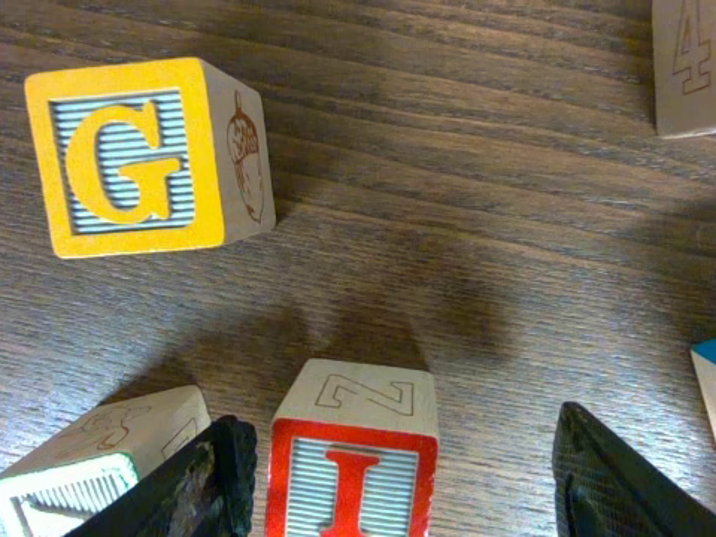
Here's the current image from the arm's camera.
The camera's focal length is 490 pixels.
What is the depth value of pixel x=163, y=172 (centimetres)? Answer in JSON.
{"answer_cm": 8.2}
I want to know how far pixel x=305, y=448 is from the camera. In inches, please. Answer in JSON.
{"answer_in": 3.4}
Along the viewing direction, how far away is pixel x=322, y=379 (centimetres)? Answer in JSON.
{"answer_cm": 10.3}
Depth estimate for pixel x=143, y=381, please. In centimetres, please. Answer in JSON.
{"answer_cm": 12.4}
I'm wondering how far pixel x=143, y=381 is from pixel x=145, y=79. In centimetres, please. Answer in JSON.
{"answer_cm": 7.6}
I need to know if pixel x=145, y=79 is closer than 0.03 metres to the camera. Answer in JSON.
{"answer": false}
